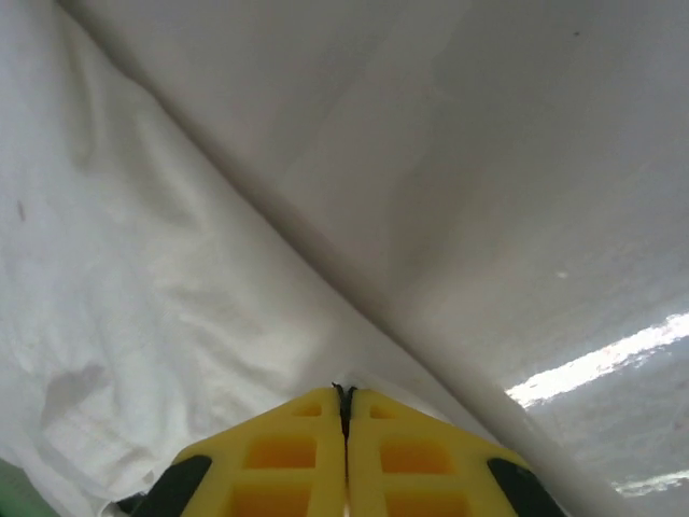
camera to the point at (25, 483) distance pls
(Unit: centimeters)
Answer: ~27.6 centimeters
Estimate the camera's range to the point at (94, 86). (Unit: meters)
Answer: ~0.109 meters
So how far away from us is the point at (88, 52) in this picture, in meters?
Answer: ~0.106 meters
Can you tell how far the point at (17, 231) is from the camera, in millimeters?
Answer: ~151 millimeters
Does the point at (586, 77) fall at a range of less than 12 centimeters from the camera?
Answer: yes
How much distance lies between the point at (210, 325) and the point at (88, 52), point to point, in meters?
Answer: ~0.079 meters
